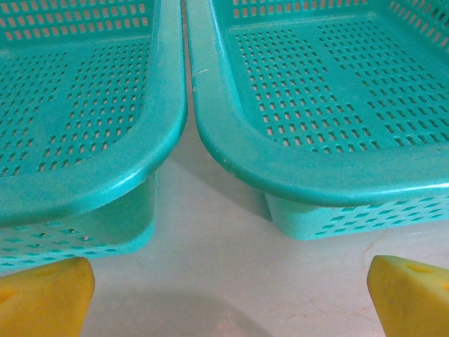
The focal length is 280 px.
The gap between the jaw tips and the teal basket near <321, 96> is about 197 millimetres.
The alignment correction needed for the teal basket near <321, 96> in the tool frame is 82 millimetres to the right and 24 millimetres up.
